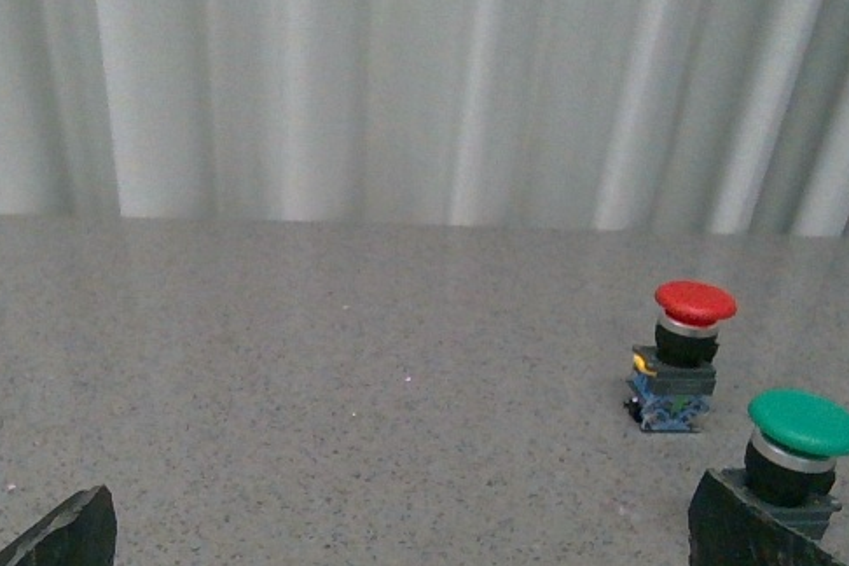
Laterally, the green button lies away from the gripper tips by 6.8 in to the right.
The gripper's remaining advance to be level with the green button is 5.3 in.
